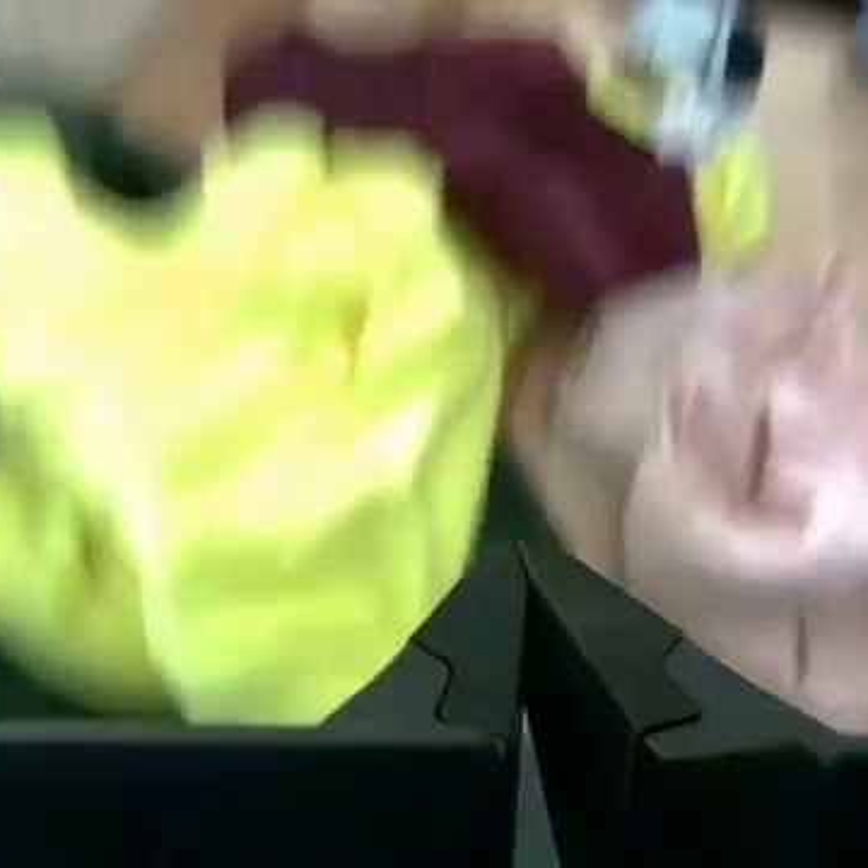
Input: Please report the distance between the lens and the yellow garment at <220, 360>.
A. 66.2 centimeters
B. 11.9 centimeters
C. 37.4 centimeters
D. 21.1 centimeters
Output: D
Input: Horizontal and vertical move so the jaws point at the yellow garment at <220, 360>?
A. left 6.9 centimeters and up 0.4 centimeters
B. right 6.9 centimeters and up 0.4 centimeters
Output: A
